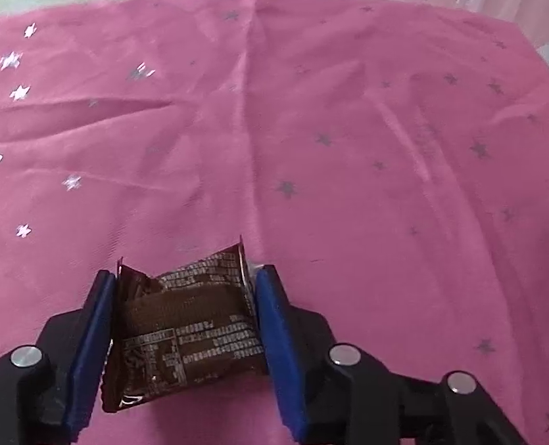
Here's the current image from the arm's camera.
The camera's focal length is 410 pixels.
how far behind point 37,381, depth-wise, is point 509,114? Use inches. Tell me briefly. Point 509,114 is 5.7 in farther back.
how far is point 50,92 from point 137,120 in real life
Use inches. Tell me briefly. 2.0 in
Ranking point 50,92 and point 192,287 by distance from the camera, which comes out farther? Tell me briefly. I'd go with point 50,92.
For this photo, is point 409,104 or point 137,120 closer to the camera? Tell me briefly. The closer one is point 137,120.
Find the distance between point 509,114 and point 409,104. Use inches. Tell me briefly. That's roughly 3.0 in.
